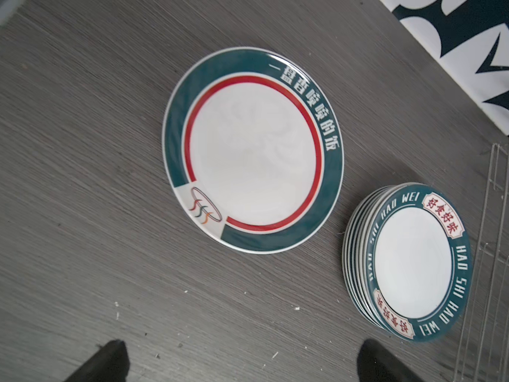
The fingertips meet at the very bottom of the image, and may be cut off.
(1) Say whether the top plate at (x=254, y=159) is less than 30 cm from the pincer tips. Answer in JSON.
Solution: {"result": true}
